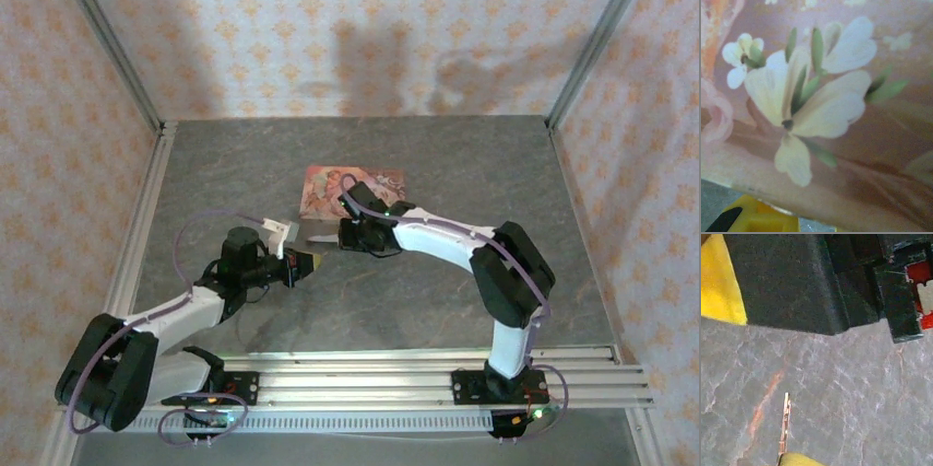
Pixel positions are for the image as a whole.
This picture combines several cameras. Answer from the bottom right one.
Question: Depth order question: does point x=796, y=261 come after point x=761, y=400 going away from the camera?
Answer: no

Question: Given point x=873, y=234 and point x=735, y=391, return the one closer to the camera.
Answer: Point x=873, y=234, I think.

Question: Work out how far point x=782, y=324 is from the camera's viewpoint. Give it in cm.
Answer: Estimated at 13.5 centimetres.

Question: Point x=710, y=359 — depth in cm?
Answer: 22.5 centimetres, roughly.

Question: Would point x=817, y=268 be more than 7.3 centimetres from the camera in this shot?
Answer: yes

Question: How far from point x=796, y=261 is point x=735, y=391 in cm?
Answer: Roughly 12.2 centimetres in a straight line.

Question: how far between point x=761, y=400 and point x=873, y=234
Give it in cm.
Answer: Around 14.2 centimetres, point to point.

